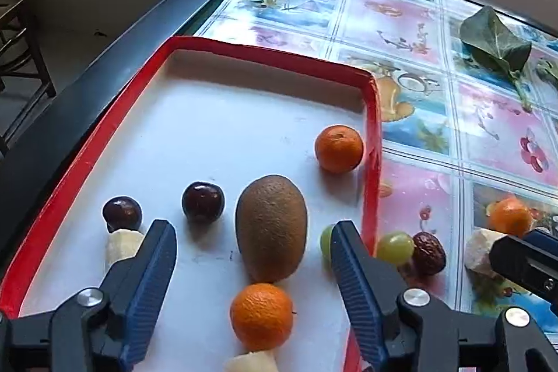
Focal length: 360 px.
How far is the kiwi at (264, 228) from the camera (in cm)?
19.8
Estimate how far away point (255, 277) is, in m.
0.19
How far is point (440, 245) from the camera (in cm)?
20.5
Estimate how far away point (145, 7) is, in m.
1.47
